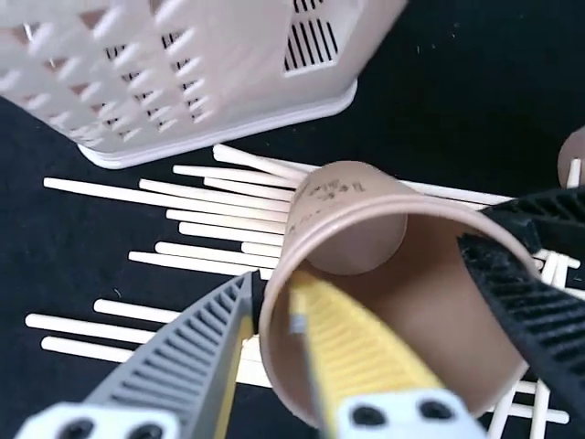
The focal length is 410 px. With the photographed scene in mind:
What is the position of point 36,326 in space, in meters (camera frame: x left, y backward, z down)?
(0.113, -0.192, 0.052)

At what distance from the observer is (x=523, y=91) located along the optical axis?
0.23 m

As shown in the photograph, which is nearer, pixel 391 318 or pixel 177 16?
pixel 177 16

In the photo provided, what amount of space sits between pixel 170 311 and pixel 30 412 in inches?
3.00

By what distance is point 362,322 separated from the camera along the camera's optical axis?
0.10m

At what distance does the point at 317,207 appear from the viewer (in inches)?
4.75

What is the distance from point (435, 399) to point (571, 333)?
0.04m

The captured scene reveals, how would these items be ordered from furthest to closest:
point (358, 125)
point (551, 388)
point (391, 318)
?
point (358, 125) → point (391, 318) → point (551, 388)

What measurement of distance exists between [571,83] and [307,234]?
0.708 feet

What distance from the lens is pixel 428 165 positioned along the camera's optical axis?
0.22 meters

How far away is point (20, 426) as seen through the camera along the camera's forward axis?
0.617ft

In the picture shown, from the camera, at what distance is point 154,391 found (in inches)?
3.13

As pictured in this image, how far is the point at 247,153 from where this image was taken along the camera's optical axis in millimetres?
210

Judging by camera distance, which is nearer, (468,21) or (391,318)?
(391,318)

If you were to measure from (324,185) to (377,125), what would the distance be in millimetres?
89

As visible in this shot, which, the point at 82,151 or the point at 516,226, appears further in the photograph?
the point at 82,151

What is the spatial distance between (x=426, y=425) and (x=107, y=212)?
17.4cm

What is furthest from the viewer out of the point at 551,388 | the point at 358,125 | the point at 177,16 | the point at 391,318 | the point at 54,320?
the point at 358,125

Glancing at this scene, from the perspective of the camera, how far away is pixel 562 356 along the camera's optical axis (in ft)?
0.28

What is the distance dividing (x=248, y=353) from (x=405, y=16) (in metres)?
0.20

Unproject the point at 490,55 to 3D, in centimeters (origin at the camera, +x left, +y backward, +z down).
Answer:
(-11.4, -23.0, -8.7)

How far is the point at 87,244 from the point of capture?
19.9cm

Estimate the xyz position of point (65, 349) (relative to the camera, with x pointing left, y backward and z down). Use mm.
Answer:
(100, -191, 62)
